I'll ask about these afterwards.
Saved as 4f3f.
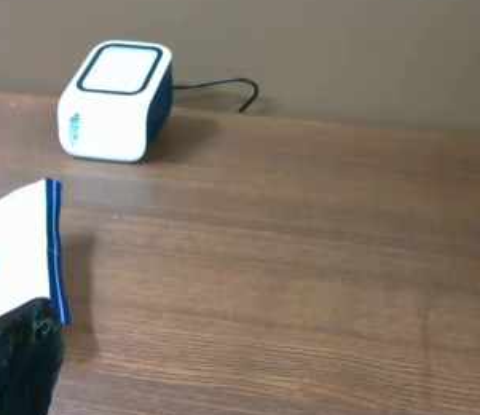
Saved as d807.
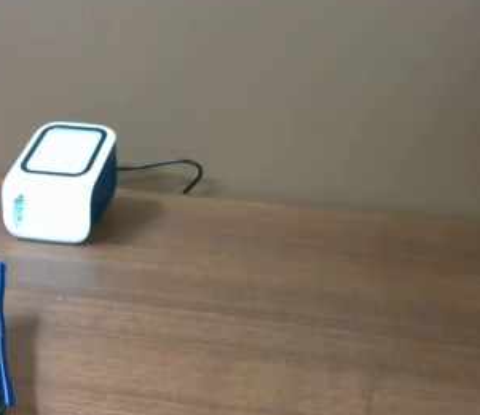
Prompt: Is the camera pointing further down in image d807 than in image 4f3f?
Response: No.

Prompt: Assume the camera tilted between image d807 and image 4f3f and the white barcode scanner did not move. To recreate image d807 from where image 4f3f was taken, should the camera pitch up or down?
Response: Up.

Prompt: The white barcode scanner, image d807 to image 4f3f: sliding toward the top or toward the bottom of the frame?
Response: Toward the top.

